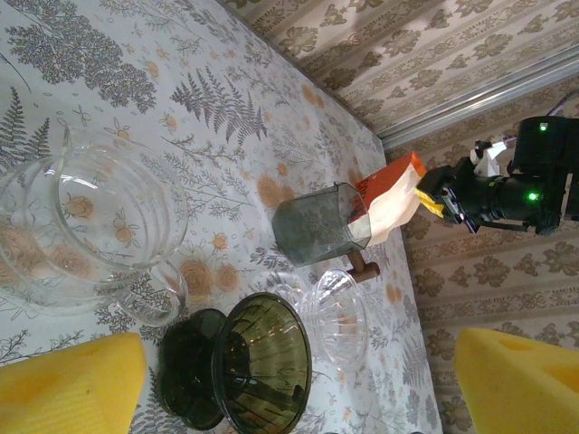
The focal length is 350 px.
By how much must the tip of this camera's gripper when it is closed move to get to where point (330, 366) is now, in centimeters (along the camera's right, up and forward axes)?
(4.9, -16.3, 37.2)

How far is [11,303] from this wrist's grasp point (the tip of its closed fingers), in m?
0.216

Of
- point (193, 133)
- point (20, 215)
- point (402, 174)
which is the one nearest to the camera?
point (20, 215)

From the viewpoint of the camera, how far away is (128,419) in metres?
0.086

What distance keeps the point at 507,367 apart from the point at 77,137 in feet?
1.031

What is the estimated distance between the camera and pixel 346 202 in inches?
16.47

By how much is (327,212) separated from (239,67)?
248mm

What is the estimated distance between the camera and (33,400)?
0.061 metres

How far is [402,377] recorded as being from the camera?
2.061 ft

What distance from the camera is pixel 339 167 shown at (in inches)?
26.12

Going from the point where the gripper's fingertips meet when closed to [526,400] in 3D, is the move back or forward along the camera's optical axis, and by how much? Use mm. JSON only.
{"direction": "back", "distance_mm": 27}

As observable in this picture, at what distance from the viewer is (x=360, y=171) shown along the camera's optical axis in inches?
29.23

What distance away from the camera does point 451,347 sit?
78.1cm

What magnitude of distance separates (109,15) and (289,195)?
290mm

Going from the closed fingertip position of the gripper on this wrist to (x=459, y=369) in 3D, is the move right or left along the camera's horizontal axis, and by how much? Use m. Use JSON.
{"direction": "right", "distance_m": 0.042}

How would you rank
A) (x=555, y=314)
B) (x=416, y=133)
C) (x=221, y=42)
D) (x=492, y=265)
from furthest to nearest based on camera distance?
1. (x=416, y=133)
2. (x=492, y=265)
3. (x=555, y=314)
4. (x=221, y=42)

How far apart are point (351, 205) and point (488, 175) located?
0.230 metres

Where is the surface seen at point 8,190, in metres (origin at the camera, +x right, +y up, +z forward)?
(-0.189, 0.018, 0.232)

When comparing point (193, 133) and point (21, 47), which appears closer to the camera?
point (21, 47)

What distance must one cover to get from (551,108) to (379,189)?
469 millimetres

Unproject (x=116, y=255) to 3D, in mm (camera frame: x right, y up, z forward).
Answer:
(-140, -30, 278)

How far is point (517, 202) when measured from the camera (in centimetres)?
42.7

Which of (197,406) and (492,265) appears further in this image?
(492,265)

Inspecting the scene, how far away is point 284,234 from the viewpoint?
17.36 inches

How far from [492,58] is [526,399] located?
2.776 ft

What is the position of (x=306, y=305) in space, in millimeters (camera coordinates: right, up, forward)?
(17, -110, 444)
